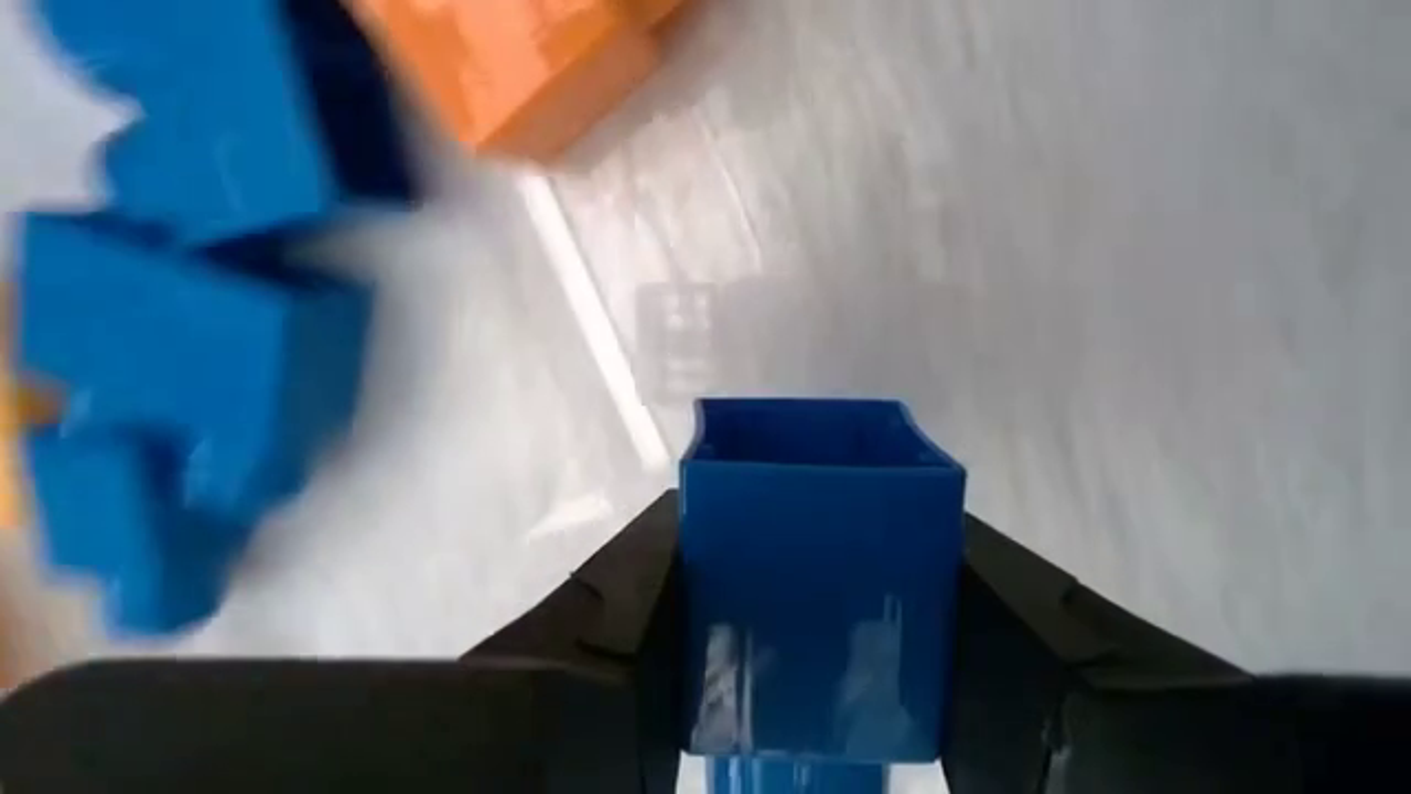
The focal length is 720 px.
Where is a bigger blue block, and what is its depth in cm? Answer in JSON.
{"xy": [199, 353], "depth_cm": 15.1}
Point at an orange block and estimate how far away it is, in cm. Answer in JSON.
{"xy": [516, 67], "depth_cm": 12.6}
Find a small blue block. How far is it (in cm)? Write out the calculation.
Location: (120, 537)
Opposite edges: (41, 430), (194, 621)
Span in pixels = √((194 − 41)² + (621 − 430)²) = 245 px
Real span ≈ 5.8 cm
Distance from the camera = focal length × real span ÷ span in pixels = 720 × 5.8 ÷ 245 = 17.0 cm
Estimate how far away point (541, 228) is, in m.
0.17
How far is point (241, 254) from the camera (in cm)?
15.5
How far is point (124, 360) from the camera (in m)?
0.15
